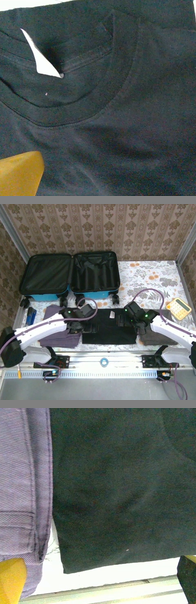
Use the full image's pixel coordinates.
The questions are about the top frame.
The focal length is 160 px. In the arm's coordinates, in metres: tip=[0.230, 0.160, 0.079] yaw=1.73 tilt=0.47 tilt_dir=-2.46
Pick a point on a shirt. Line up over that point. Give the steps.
Shirt: at (130, 122)
Where the gripper would land: (136, 131)
Gap right in the image: about -0.007 m
Gap up in the image: about 0.008 m
Image right, in the arm's axes = (cos(yaw), sin(yaw)) = (cos(1.73), sin(1.73)) = (-0.159, 0.987)
Image up, in the arm's axes = (-sin(yaw), cos(yaw)) = (-0.987, -0.159)
Move = gap right * image right + gap up * image up = -0.007 * (-0.159, 0.987) + 0.008 * (-0.987, -0.159) = (-0.007, -0.008) m
Goal = tip + move = (0.230, 0.160) + (-0.007, -0.008) = (0.223, 0.152) m
Distance to move = sqrt((-0.007)^2 + (-0.008)^2) = 0.011 m
Lined up before the move (within 0.02 m)? 0.011 < 0.02, so yes
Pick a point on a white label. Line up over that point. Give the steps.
White label: at (40, 57)
Where the gripper would land: (136, 131)
Gap right in the image: about -0.095 m
Gap up in the image: about 0.075 m
Image right, in the arm's axes = (cos(yaw), sin(yaw)) = (cos(1.73), sin(1.73)) = (-0.159, 0.987)
Image up, in the arm's axes = (-sin(yaw), cos(yaw)) = (-0.987, -0.159)
Move = gap right * image right + gap up * image up = -0.095 * (-0.159, 0.987) + 0.075 * (-0.987, -0.159) = (-0.059, -0.106) m
Goal = tip + move = (0.230, 0.160) + (-0.059, -0.106) = (0.171, 0.054) m
Distance to move = sqrt((-0.059)^2 + (-0.106)^2) = 0.121 m
Lined up before the move (within 0.02 m)? 0.121 >= 0.02, so no
